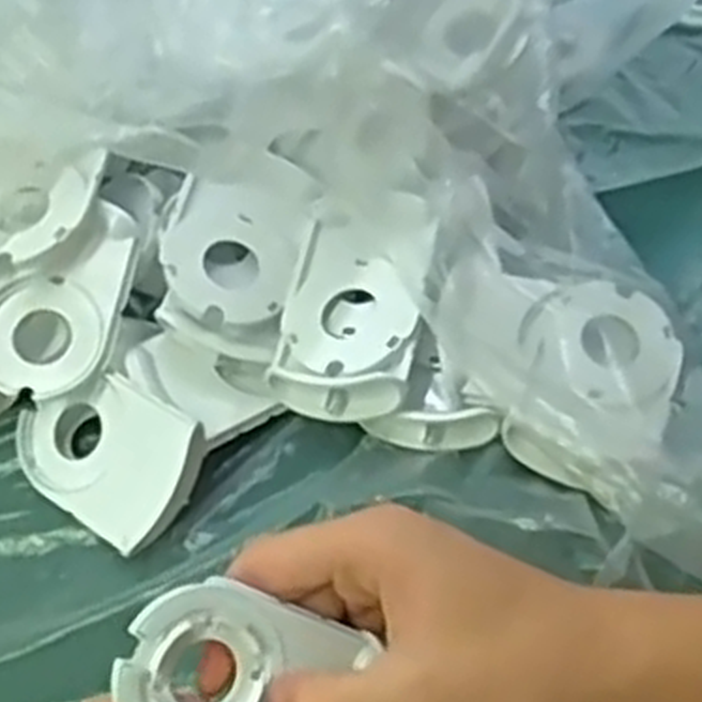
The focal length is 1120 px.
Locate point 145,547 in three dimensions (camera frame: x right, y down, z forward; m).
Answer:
(-0.080, 0.077, 0.439)

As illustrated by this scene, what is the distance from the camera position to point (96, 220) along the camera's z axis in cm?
46.3

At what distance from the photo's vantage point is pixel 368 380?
42.6 centimetres

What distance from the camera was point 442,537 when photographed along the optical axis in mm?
338

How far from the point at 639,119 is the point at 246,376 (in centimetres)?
22.4

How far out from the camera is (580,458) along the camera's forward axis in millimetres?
389

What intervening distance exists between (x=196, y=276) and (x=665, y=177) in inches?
8.44

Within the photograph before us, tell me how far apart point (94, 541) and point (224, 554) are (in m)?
0.066

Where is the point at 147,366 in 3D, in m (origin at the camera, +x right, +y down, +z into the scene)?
(-0.084, 0.007, 0.466)

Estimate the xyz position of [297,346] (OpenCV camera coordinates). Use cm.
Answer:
(-2.1, -0.2, 44.6)

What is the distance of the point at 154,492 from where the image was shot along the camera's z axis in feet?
1.426

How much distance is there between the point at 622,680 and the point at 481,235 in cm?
21.3

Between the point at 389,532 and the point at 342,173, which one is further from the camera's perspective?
the point at 342,173

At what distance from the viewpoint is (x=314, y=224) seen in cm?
48.0

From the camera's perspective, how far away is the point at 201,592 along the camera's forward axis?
1.087ft

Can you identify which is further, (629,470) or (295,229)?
(295,229)

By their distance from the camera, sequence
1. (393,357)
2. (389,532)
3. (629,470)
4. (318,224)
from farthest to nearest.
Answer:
1. (318,224)
2. (393,357)
3. (629,470)
4. (389,532)

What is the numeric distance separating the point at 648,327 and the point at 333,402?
12.9 centimetres

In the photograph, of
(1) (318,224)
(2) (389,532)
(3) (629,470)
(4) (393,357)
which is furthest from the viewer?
(1) (318,224)

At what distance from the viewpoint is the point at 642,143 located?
51.9 cm

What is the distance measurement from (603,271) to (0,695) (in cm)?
28.1

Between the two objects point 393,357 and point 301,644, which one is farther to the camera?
point 393,357

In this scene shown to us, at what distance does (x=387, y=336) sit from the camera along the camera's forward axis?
0.434 m
